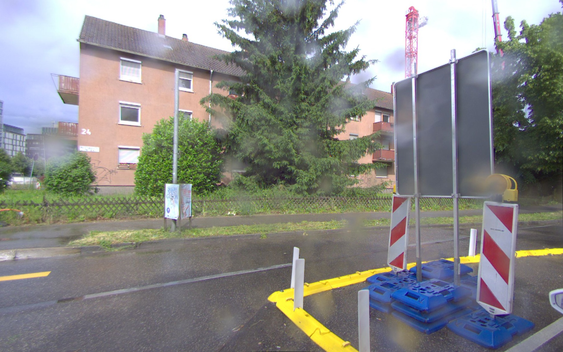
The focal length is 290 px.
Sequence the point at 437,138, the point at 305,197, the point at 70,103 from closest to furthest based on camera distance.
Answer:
the point at 437,138
the point at 305,197
the point at 70,103

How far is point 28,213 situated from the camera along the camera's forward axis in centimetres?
837

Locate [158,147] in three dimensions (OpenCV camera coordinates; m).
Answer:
(-6.68, -1.54, 15.40)

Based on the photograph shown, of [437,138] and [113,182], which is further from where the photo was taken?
[113,182]

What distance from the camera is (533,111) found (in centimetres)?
1541

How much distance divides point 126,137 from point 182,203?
14.2 m

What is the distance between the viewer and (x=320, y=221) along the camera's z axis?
9.43m

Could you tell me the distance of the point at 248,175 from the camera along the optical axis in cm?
1753

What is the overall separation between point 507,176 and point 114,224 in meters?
31.1

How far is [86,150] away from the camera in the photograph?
17769mm

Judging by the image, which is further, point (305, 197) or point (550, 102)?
point (550, 102)

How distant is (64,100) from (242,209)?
1753 cm

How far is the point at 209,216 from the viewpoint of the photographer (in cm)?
1045

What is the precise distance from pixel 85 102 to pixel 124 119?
4.98 m

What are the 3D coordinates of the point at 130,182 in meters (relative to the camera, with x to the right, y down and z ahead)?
(-10.10, 0.31, 18.97)

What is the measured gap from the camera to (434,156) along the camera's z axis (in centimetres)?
384

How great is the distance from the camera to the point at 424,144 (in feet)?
12.6

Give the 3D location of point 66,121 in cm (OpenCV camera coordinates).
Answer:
(-1371, -345, 1822)

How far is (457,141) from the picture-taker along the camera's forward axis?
11.2 feet

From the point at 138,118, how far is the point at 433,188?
1970cm

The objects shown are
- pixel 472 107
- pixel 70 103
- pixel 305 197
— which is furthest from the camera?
pixel 70 103

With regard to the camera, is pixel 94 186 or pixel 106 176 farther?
pixel 106 176

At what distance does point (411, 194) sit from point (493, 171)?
91.2 feet
